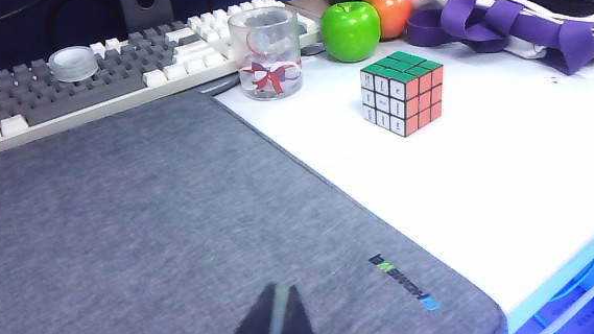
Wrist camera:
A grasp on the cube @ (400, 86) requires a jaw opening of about 8 cm.
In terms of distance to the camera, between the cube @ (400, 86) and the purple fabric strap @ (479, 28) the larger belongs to the purple fabric strap.
